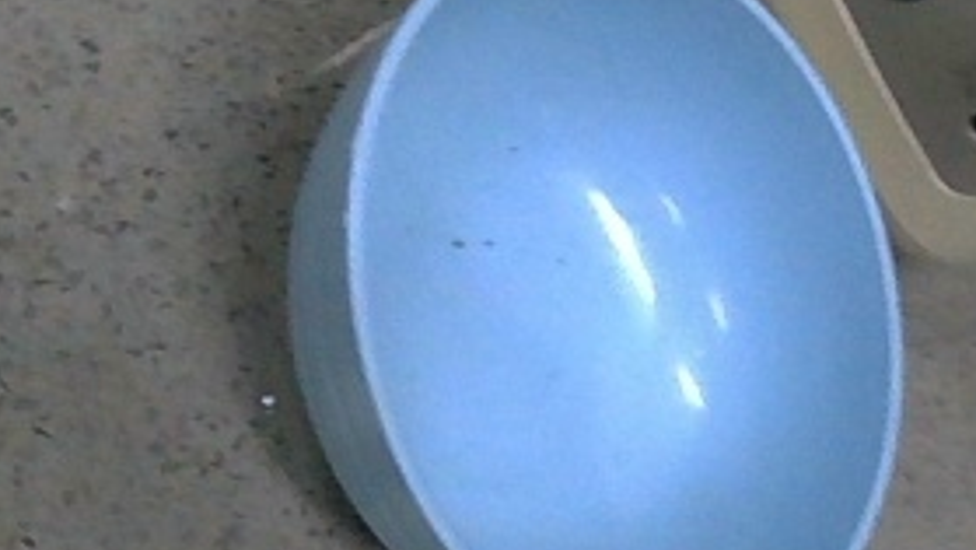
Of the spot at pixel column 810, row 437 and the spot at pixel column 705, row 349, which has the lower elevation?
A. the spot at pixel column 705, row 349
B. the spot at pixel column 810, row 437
A
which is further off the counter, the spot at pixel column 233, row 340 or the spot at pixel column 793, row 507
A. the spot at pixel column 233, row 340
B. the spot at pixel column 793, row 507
B
